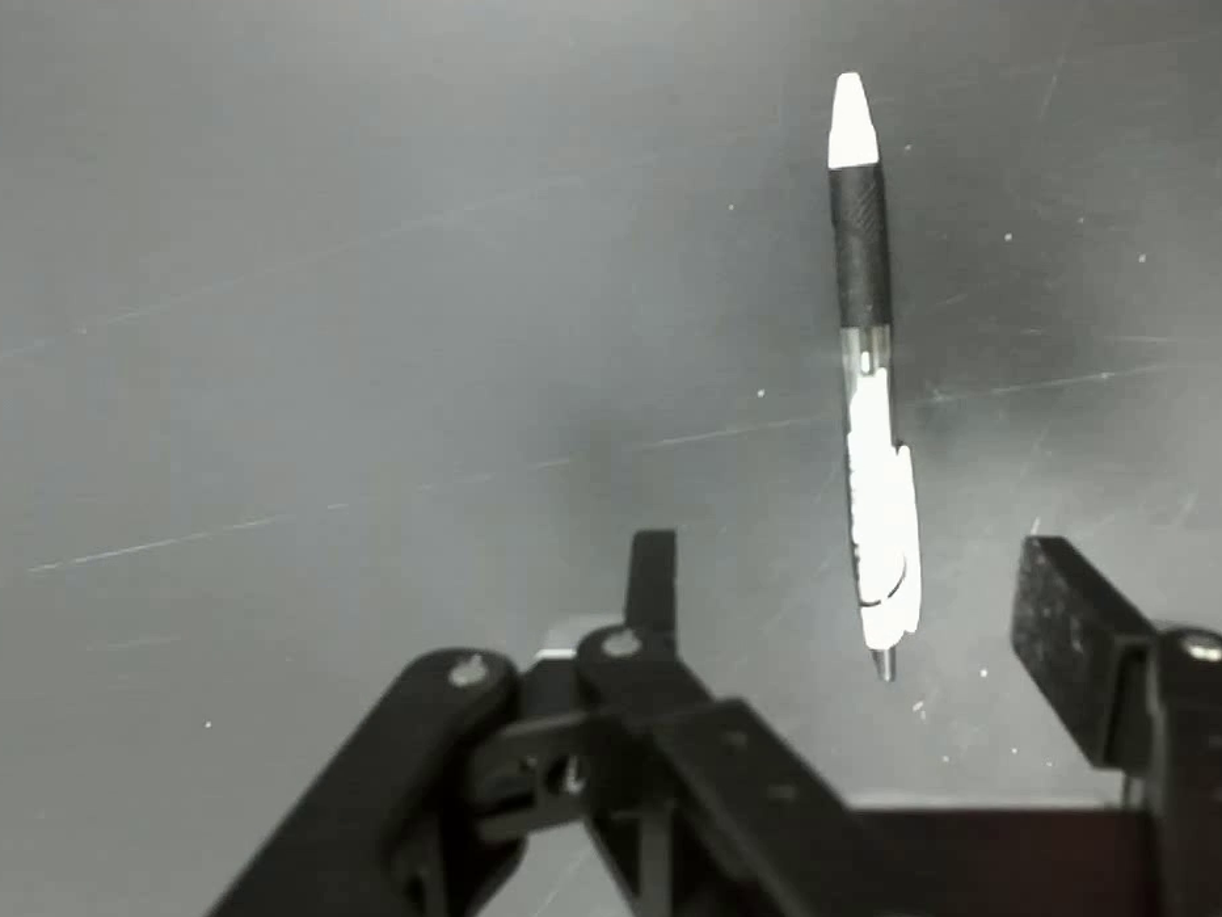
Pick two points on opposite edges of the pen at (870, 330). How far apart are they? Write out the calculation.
Physical span ≈ 14.3 cm
Endpoints: (854, 73), (893, 677)
Span in the image = √((893 - 854)² + (677 - 73)²) = 605 px
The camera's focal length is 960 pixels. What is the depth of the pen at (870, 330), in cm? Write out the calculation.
Depth = focal length × physical span / span in the image = 960 × 14.3 / 605 = 22.7 cm
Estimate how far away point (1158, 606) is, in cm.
22.9
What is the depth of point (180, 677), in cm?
27.2
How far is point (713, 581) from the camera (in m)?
0.243
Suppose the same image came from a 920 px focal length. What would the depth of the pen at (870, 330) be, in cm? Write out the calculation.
Depth = focal length × physical span / span in the image = 920 × 14.3 / 605 = 21.7 cm
